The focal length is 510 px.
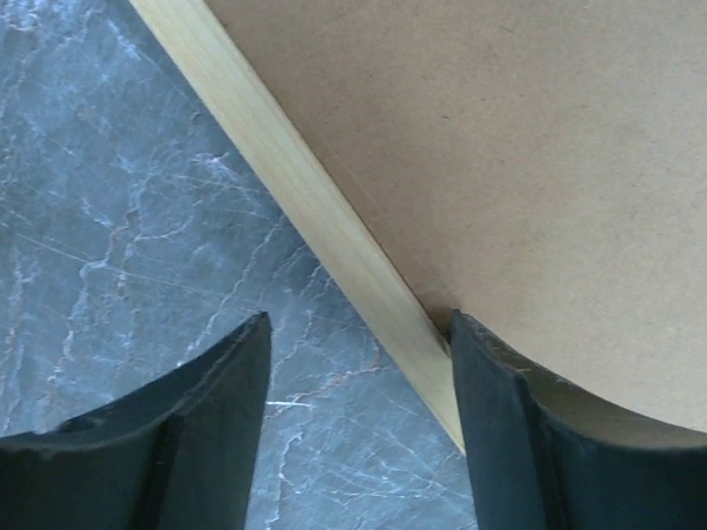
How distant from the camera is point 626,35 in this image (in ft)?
0.38

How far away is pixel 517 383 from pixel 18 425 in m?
0.21

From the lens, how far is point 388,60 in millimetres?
127

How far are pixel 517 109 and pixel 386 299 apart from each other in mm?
65

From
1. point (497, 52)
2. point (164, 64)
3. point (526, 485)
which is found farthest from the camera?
point (164, 64)

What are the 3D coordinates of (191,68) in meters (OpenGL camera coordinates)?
(-0.042, 0.051, -0.131)

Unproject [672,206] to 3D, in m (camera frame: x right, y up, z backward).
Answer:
(0.084, 0.016, -0.131)

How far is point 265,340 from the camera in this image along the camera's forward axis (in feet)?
0.43

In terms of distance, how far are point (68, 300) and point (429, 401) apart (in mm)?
131

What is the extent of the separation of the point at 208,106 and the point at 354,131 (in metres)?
0.04

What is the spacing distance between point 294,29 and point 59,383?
0.16 m

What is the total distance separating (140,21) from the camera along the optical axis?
0.457ft

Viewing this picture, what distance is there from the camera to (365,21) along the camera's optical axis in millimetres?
124

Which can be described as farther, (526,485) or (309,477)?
(309,477)

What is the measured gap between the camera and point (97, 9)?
0.459ft

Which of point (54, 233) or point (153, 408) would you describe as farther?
point (54, 233)

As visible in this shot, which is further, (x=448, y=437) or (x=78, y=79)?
(x=448, y=437)

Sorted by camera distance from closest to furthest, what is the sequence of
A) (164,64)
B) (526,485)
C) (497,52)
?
(526,485), (497,52), (164,64)

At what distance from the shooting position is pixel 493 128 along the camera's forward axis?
0.13m

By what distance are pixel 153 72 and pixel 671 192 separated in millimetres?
145

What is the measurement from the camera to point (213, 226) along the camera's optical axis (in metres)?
0.16

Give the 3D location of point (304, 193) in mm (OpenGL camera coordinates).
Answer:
(-14, 20, -143)

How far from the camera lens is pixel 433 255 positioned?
14.8 cm
